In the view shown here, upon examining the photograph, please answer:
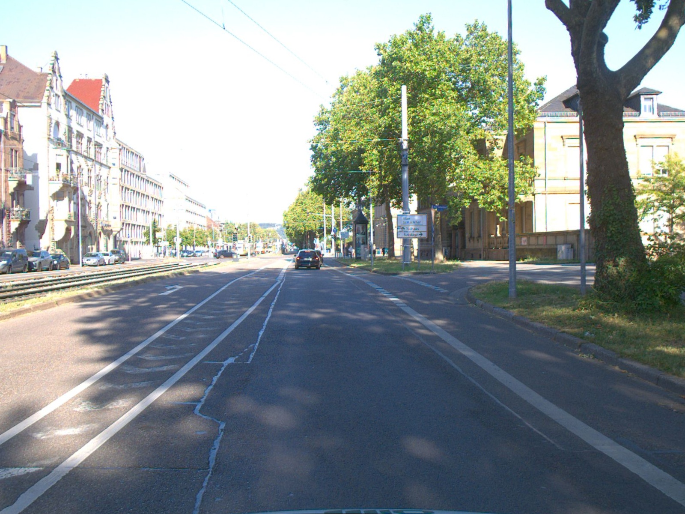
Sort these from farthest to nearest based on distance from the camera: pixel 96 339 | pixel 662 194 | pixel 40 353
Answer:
pixel 662 194
pixel 96 339
pixel 40 353

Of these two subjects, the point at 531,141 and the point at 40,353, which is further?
the point at 531,141

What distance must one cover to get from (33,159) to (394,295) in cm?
6139

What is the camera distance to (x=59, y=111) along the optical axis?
74593 mm

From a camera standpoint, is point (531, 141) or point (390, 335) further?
point (531, 141)

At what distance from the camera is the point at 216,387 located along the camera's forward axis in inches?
302

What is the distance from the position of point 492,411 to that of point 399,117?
38.1 m

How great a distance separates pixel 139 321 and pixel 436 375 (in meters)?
7.57

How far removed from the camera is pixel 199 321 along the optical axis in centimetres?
1415

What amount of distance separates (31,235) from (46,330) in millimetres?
64372

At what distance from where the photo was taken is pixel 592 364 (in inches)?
387

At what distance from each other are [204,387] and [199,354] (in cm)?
226

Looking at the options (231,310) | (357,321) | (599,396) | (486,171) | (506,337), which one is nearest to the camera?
(599,396)

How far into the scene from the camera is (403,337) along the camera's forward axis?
1215 centimetres

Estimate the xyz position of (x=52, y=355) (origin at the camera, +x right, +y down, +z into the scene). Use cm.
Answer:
(-403, 130, 960)

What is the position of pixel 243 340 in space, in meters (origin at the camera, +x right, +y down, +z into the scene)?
(-1.63, 1.31, 11.42)

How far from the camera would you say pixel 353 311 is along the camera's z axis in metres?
16.2

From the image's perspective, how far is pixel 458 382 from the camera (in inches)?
328

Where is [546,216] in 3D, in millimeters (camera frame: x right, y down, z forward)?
(14386, -2756, 48661)

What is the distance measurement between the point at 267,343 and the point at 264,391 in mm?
3699

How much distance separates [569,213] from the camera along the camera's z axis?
4897 centimetres

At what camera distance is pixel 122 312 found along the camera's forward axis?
1588 centimetres

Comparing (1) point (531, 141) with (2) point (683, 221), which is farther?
(1) point (531, 141)
